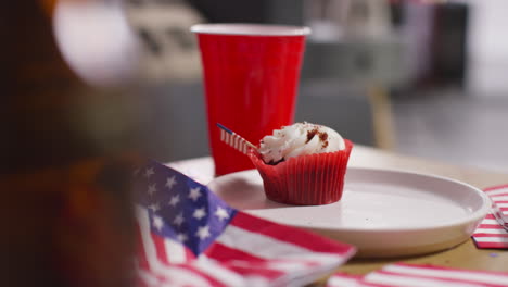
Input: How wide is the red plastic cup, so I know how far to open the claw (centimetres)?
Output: About 7.7 centimetres
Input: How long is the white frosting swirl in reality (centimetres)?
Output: About 5.8 centimetres
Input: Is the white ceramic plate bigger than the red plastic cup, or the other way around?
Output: The white ceramic plate
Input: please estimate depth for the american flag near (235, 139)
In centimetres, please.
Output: About 70.5 centimetres
